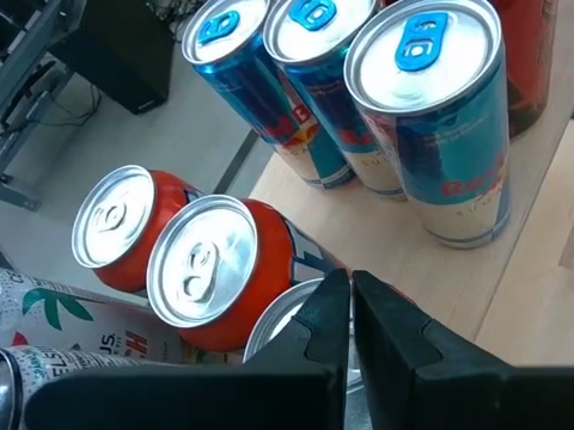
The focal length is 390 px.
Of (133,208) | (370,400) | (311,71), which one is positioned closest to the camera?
(370,400)

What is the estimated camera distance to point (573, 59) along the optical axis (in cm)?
23.4

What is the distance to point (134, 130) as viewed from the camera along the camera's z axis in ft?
7.76

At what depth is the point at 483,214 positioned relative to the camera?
18.4 centimetres

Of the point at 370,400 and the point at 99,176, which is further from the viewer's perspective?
the point at 99,176

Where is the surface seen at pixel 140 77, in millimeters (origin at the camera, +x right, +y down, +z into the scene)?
(-790, -750, 2157)

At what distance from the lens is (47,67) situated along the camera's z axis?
2651mm

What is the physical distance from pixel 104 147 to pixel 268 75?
8.341ft

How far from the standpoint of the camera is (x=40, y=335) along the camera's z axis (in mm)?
168

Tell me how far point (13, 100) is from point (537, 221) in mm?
3175

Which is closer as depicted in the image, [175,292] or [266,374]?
[266,374]

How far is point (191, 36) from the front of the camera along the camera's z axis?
202mm

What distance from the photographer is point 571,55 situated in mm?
235

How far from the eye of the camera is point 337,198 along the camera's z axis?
0.28 metres

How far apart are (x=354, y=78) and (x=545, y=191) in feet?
0.99

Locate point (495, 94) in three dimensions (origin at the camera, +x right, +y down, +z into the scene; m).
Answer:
(0.068, -0.040, 0.122)

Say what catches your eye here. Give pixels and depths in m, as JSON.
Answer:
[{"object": "orange cans", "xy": [205, 269], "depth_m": 0.151}]

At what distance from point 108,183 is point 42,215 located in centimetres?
270.4
